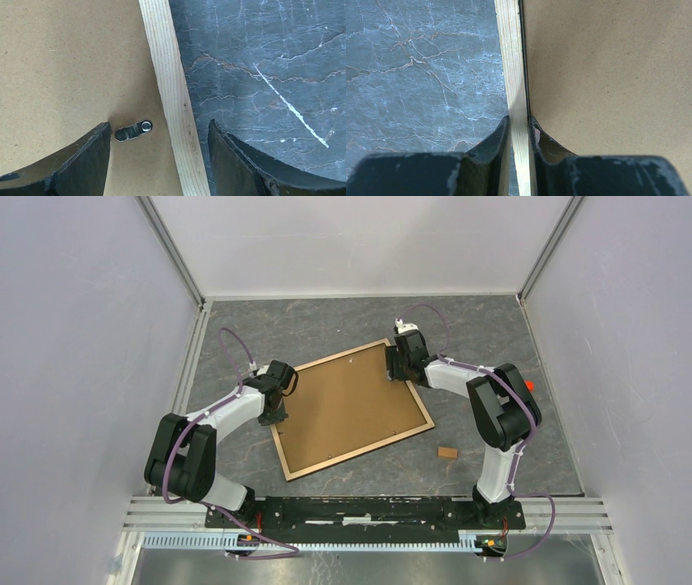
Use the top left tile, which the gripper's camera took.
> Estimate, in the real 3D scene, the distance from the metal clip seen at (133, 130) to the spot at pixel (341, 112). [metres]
~0.126 metres
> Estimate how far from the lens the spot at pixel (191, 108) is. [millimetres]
~153 millimetres
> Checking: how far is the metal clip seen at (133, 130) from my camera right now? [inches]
~6.3 inches
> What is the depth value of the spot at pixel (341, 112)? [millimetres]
~160 millimetres
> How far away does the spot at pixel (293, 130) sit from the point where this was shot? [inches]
~6.4 inches
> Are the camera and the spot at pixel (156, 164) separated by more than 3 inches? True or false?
True
